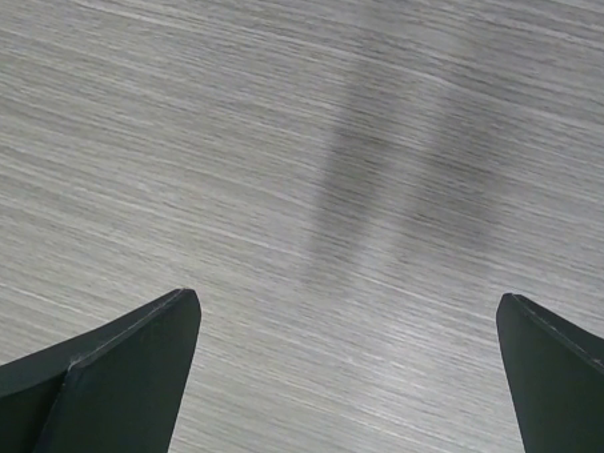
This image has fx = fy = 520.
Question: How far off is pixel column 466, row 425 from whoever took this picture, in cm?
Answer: 24.8 centimeters

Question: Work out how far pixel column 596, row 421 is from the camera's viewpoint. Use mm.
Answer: 84 millimeters

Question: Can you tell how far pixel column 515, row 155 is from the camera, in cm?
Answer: 22.6 centimeters

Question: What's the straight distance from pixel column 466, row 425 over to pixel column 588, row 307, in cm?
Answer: 8.3 centimeters

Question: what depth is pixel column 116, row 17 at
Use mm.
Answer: 268 millimeters

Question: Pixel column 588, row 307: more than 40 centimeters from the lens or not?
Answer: No

